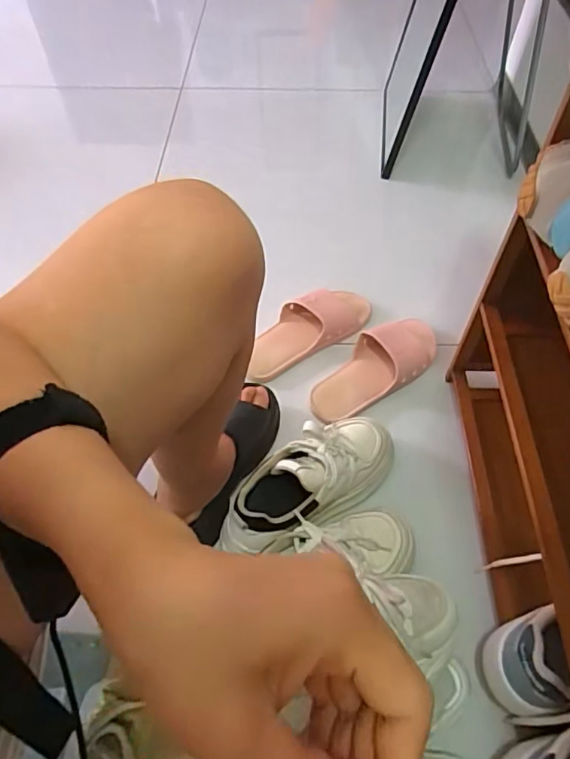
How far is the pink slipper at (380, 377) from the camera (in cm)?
81.4
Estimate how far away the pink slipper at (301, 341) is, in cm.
85.1
